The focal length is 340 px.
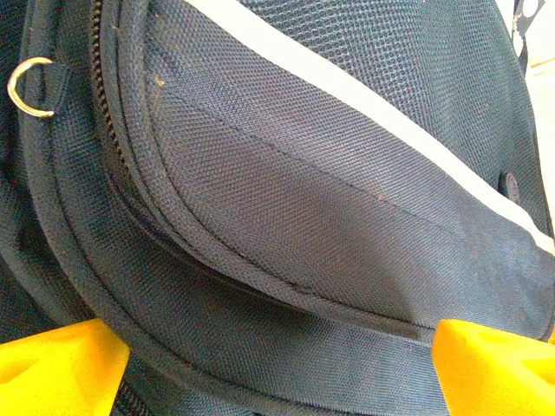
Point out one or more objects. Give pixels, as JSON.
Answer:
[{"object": "metal ring", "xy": [30, 85]}]

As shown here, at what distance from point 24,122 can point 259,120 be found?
50 millimetres

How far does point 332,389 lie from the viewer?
9.7 cm

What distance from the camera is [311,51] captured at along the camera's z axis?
0.09m

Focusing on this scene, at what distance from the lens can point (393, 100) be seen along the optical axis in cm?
10.5

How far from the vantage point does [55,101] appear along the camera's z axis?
71mm

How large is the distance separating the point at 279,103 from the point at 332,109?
0.056 feet

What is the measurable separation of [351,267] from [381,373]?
0.04 meters

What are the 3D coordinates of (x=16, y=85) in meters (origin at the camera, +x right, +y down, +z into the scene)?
(-0.054, -0.026, 0.071)

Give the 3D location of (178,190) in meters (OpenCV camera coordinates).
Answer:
(-0.020, -0.004, 0.072)

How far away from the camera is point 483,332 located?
0.08 meters

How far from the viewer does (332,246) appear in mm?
91

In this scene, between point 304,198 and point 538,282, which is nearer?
point 304,198

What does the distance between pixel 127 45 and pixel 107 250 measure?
4.2cm

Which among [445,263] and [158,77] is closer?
[158,77]

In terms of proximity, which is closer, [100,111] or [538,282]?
[100,111]

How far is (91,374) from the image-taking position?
0.08 metres

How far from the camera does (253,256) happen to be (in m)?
0.08
